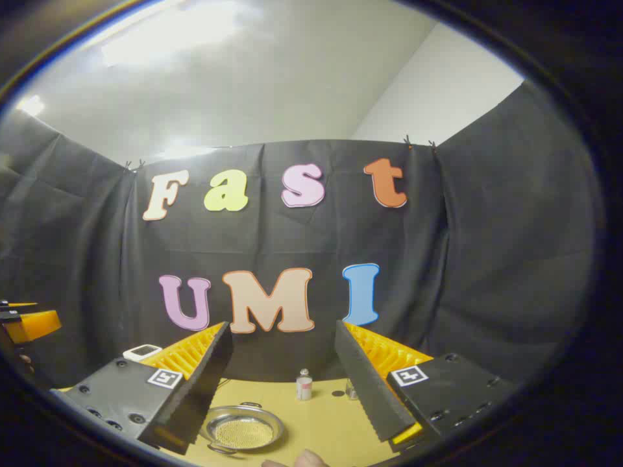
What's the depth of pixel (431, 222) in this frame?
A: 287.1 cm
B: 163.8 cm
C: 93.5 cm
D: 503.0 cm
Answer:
C
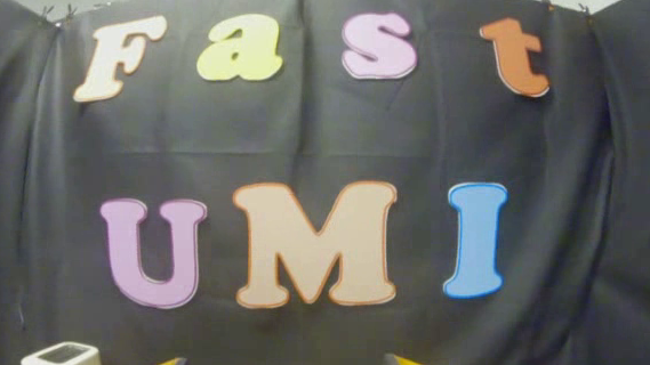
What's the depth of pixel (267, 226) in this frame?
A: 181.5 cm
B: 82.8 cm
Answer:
B
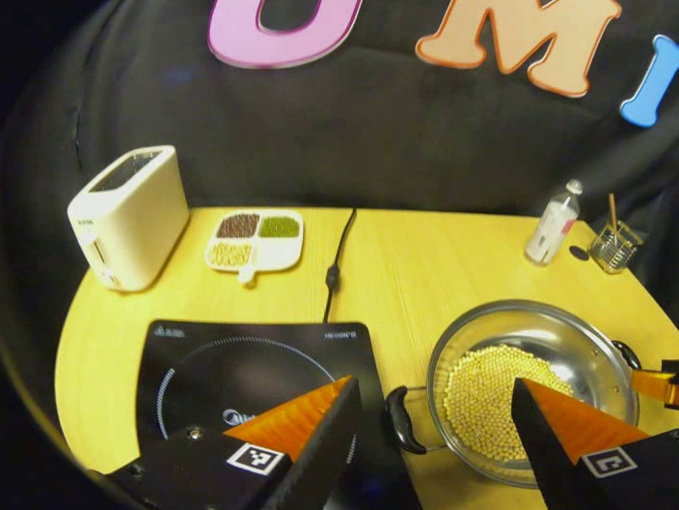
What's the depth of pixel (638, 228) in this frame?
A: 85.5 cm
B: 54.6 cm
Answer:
B
